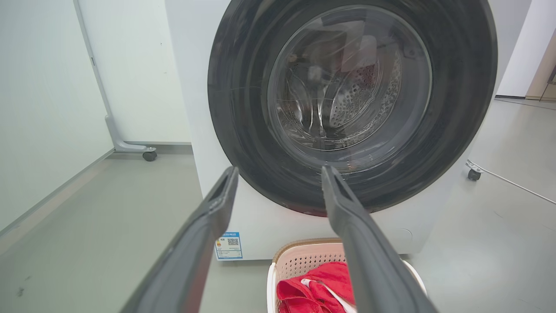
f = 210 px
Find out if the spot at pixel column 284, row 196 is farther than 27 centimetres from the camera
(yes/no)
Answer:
Yes.
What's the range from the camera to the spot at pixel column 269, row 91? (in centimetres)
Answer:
About 37.3 centimetres.
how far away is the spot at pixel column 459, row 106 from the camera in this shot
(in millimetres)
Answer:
About 370 millimetres.
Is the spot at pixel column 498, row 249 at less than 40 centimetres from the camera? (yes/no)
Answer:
No.
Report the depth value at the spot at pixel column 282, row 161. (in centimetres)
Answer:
About 43.8 centimetres.
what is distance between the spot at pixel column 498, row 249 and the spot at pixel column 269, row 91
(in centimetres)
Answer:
About 99.7 centimetres.
